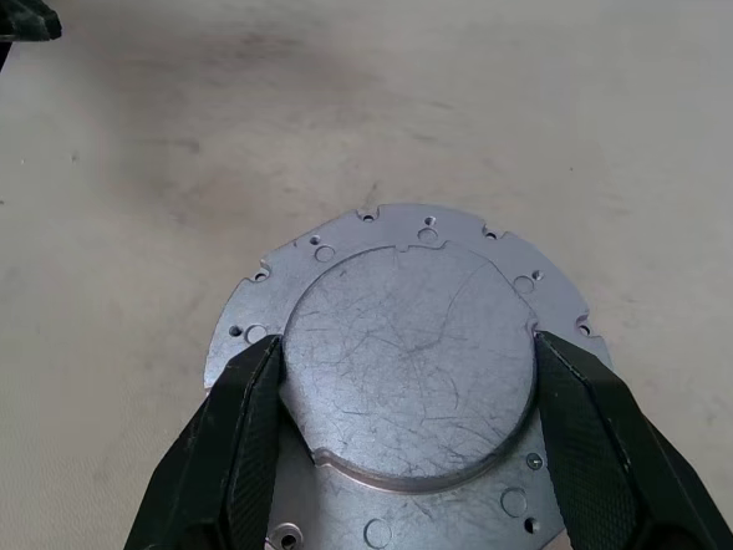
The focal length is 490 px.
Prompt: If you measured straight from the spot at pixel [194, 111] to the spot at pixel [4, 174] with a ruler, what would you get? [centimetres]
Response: I get 7.3 centimetres.

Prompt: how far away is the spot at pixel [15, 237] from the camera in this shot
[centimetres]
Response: Around 16.2 centimetres.

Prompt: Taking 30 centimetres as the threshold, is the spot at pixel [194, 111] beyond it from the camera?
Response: No.

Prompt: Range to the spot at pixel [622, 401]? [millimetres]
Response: Roughly 78 millimetres.

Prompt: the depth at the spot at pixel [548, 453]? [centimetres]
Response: Around 9.3 centimetres.

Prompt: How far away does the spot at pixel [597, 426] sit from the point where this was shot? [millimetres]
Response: The spot at pixel [597, 426] sits about 75 millimetres away.

